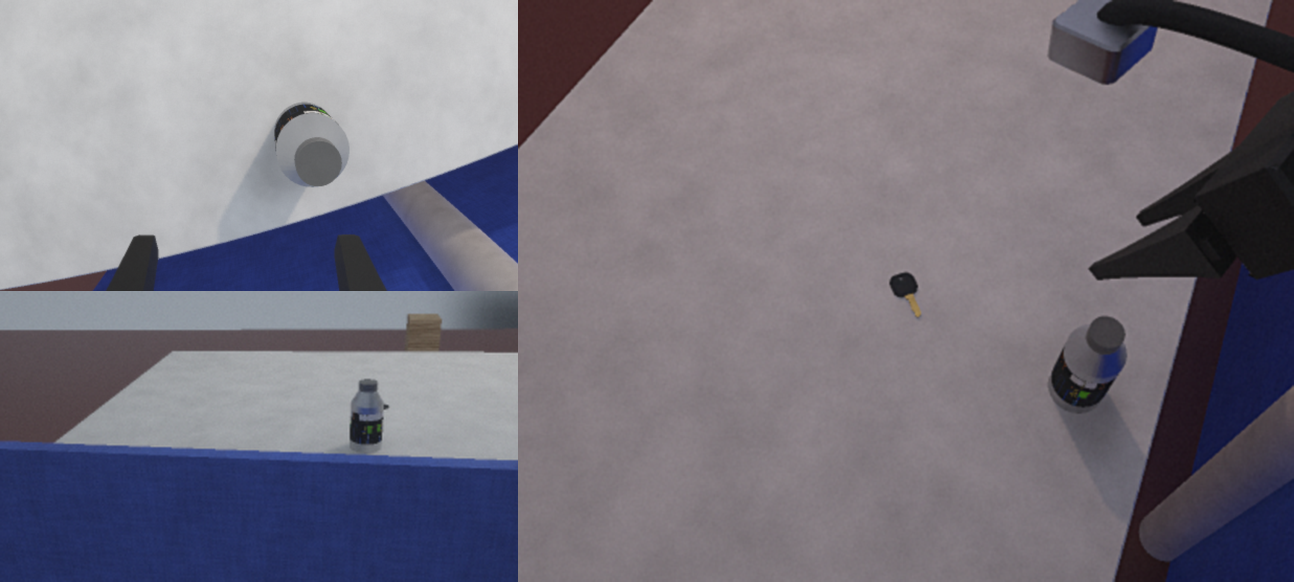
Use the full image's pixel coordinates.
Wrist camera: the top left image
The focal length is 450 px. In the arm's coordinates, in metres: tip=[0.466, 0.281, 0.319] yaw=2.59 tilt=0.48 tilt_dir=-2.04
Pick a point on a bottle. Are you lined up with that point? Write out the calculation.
Bottle: pixel (309, 146)
Going straight down, the gripper lands at: (259, 114)
Error right in the picture ≈ 0.035 m
Error up in the picture ≈ -0.005 m
Picture right, in the arm's axes = (cos(yaw), sin(yaw)) = (cos(2.59), sin(2.59)) = (-0.852, 0.524)
Picture up, in the arm's axes = (-sin(yaw), cos(yaw)) = (-0.524, -0.852)
Move = error right × picture right + error up × picture up = 0.035 × (-0.852, 0.524) + (-0.005) × (-0.524, -0.852) = (-0.027, 0.023) m
Target = tip + move = (0.466, 0.281) + (-0.027, 0.023) = (0.439, 0.304) m
Distance to move = √((-0.027)² + 0.023²) = 0.035 m
Lined up (within 0.02 m)? 0.035 ≥ 0.02, so no
